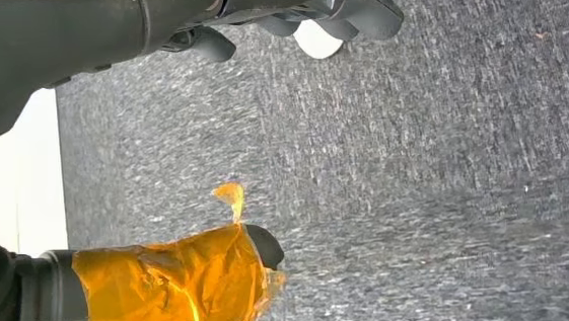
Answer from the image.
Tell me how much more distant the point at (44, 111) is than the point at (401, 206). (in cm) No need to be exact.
71
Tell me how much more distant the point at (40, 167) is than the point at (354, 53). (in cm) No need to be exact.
66
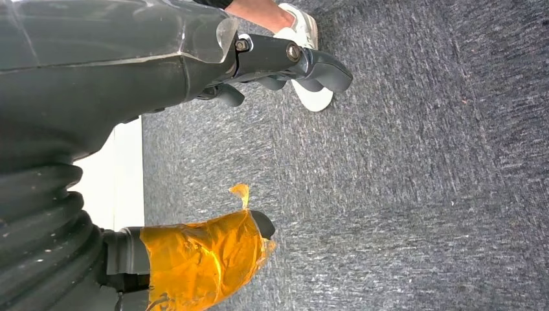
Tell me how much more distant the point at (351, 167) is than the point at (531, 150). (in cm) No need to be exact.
20
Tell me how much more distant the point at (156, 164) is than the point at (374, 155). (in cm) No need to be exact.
65
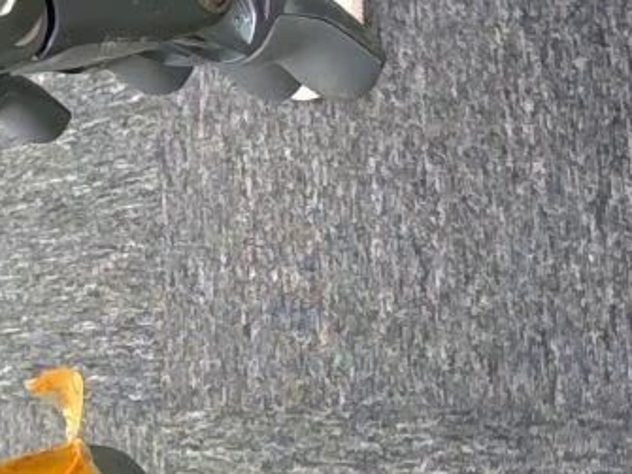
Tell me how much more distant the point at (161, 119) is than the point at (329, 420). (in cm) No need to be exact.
12
